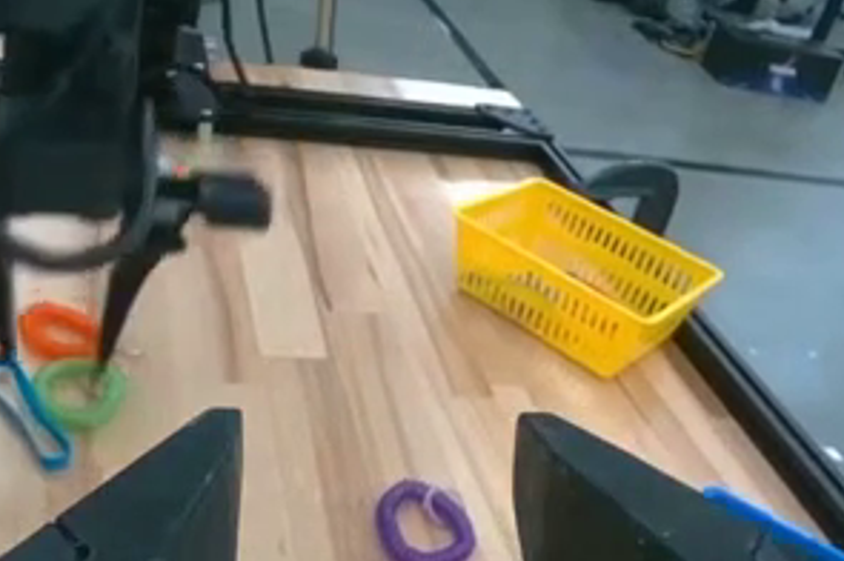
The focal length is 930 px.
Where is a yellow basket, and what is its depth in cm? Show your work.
Position in the image: (565, 279)
Edge pixels: (454, 213), (674, 330)
Size in pixels = √((674 − 454)² + (330 − 213)²) = 249 px
True size ≈ 15.5 cm
Distance from the camera = focal length × true size / size in pixels = 930 × 15.5 / 249 = 57.9 cm
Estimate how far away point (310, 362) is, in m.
0.545
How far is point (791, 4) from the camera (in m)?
4.356
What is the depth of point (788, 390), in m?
2.136
